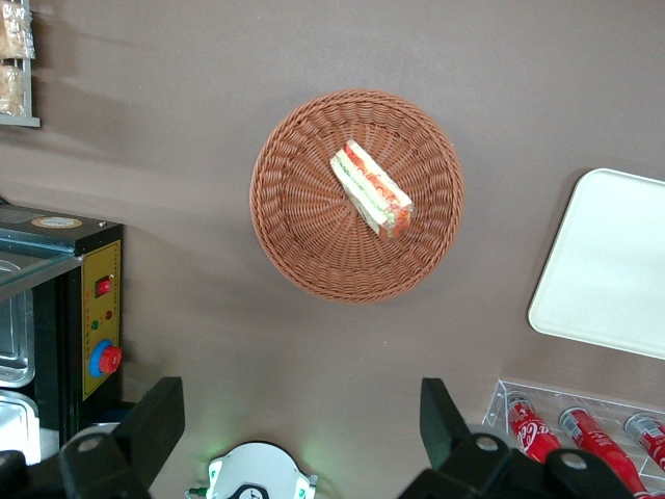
The camera is separated from point column 192, row 184 by 61.4 cm.
Measured in 3D, the distance from point column 321, row 465 to point column 331, row 154 is 56.1 cm.
Seen from the camera, of point column 331, row 154 and point column 321, row 465 the further one is point column 321, row 465.
Of point column 421, row 126 and point column 552, row 331, nearest the camera position is point column 421, row 126.
The actual distance between point column 421, row 126 and point column 309, row 139 is close to 15.7 cm.
